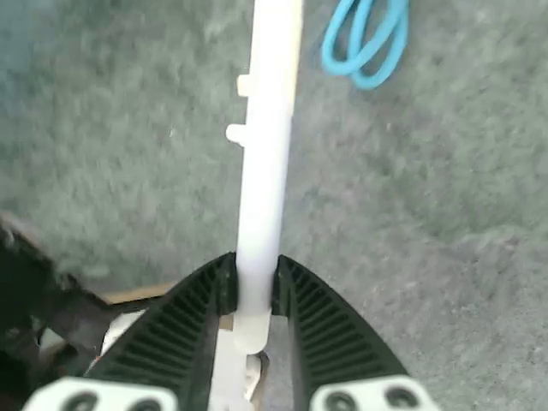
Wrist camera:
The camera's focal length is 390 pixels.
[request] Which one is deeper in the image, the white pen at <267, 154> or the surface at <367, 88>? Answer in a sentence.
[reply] The surface at <367, 88> is more distant.
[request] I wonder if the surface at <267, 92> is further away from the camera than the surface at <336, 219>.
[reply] No.
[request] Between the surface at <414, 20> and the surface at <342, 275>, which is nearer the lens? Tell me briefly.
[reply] Looks like the surface at <414, 20>.
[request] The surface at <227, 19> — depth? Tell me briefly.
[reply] Somewhere near 18.7 centimeters.
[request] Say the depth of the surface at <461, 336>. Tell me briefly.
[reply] Roughly 25.6 centimeters.
